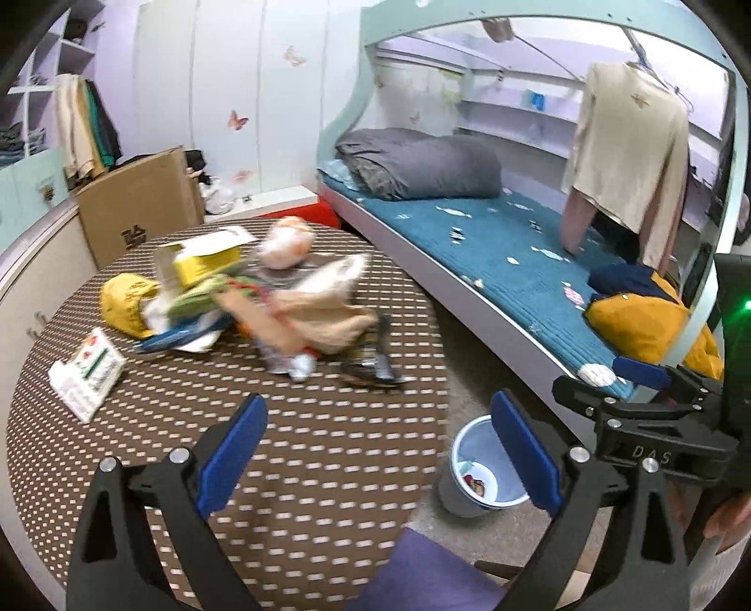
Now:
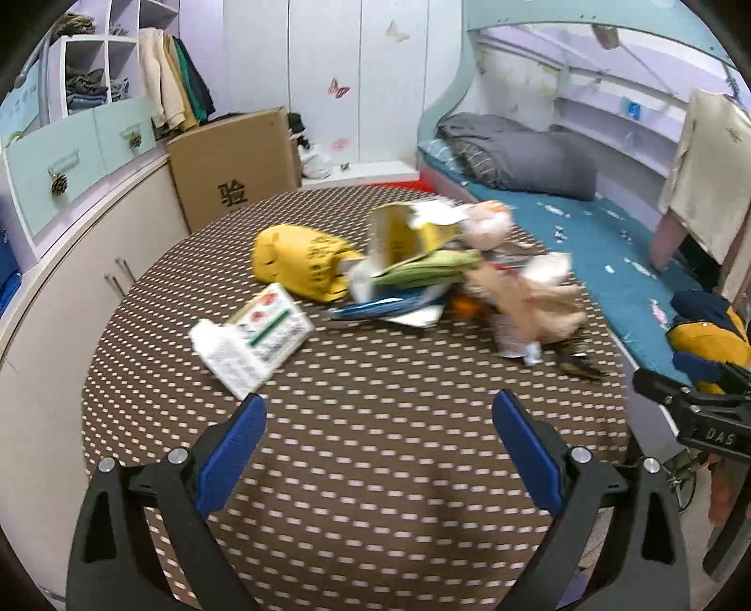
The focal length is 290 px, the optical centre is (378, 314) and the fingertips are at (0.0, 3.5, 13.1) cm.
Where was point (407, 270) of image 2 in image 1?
[178, 302]
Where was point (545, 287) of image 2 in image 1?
[301, 296]
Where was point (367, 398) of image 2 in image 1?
[156, 418]
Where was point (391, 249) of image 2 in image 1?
[180, 285]
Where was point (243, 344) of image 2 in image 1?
[80, 378]
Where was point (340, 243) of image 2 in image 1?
[149, 285]
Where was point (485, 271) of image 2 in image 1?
[231, 292]
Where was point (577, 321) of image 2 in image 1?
[355, 326]
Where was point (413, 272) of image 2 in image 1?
[182, 304]
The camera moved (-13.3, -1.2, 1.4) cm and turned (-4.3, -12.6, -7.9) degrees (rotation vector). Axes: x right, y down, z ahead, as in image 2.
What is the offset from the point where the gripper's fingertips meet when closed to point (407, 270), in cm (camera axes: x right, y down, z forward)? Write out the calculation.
Match in image 1: (178, 302)
Lens distortion: too large to triangulate
Estimated depth: about 20.7 cm
Right of the camera = (x - centre x) * depth / focal length = (407 - 378) * 20.7 / 290 = 2.1 cm
Down from the camera = (y - centre y) * depth / focal length = (270 - 314) * 20.7 / 290 = -3.1 cm
From the fingertips = (right, down, depth) - fingertips = (2.1, -3.1, 20.7) - (0.0, 3.5, 13.1) = (2.1, -6.6, 7.6) cm
Is that point where the fingertips would close? no
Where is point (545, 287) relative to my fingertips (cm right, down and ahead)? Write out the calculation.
Match in image 1: (301, 296)
Lens distortion: too large to triangulate
Estimated depth: about 19.1 cm
Right of the camera: about 12.5 cm
Down from the camera: about -2.0 cm
From the fingertips = (right, down, depth) - fingertips = (12.5, -2.0, 19.1) - (0.0, 3.5, 13.1) = (12.5, -5.5, 6.0) cm
Is that point where the fingertips would close? no
